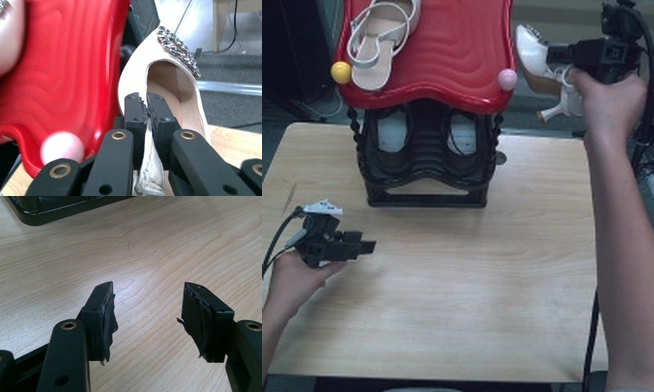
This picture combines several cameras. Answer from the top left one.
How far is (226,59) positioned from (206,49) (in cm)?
21.5

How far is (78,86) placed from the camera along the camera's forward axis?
186 mm

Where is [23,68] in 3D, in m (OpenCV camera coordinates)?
(-0.149, -0.041, 0.242)

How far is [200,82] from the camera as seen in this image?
4.493 feet

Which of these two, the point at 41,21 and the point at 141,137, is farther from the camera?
the point at 41,21

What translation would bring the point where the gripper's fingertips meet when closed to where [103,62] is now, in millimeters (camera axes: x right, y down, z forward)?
(-33, -42, 55)

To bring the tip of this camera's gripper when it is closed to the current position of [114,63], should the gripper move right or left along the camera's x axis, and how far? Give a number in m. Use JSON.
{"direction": "left", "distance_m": 0.023}

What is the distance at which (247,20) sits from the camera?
63.34 inches

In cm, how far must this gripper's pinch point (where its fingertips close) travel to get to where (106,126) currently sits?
5.6

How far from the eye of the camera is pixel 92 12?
0.187 meters

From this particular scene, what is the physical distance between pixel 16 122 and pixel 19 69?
0.240 ft

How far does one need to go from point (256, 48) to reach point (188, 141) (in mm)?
1674

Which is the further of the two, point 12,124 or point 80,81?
point 12,124

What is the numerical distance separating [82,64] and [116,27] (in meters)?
0.052

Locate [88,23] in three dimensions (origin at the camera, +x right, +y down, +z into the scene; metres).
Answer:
(-0.045, -0.080, 0.188)

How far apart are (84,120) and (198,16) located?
6.954 ft

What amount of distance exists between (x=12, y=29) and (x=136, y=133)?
23.3cm

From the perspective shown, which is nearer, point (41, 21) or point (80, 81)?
point (80, 81)

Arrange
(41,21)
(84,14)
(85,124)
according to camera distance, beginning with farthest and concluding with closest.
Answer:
(41,21)
(84,14)
(85,124)

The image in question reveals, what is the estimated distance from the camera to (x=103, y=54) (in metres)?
0.168

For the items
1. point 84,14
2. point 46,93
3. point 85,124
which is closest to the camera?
point 85,124

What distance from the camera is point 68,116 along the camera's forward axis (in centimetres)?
18.8

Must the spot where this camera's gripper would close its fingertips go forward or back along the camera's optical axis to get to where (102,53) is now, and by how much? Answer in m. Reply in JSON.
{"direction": "forward", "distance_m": 0.056}

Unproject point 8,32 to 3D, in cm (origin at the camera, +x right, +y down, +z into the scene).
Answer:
(-15.4, -8.3, 22.0)

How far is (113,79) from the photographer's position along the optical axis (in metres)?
0.165

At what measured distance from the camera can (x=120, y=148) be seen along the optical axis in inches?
2.61

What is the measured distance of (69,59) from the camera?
0.199 metres
